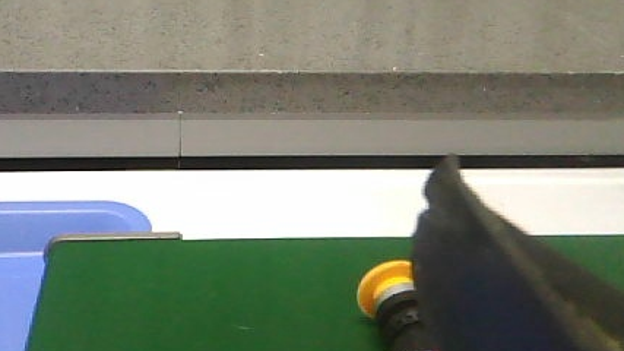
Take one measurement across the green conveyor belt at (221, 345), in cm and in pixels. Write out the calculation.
Physical size ≈ 17.2 cm
Endpoints: (29, 345), (380, 345)
Size in pixels = 380 − 29 = 351 px
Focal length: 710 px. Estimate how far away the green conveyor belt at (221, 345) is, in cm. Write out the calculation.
Depth = focal length × physical size ÷ size in pixels = 710 × 17.2 ÷ 351 = 34.8 cm
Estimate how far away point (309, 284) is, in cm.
39.4
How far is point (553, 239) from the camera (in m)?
0.430
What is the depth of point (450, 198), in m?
0.104
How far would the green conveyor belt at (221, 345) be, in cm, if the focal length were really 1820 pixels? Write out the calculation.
Depth = focal length × physical size ÷ size in pixels = 1820 × 17.2 ÷ 351 = 89.2 cm
